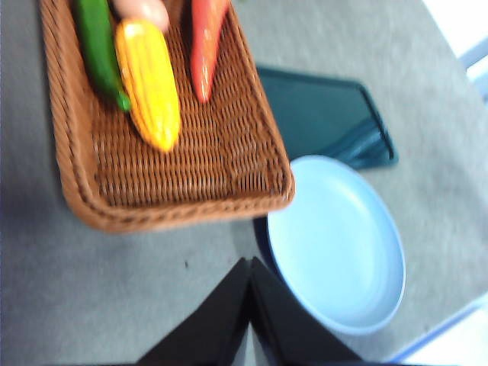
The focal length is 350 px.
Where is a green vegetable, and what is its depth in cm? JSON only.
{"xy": [100, 49], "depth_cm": 31.2}
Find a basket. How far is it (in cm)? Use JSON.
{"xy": [191, 168], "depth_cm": 34.4}
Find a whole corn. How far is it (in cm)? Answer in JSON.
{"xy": [149, 80], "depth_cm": 30.3}
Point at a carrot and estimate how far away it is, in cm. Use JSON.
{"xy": [207, 42], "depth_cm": 37.3}
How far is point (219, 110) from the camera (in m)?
0.384
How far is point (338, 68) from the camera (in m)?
0.595
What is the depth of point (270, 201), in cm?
30.9
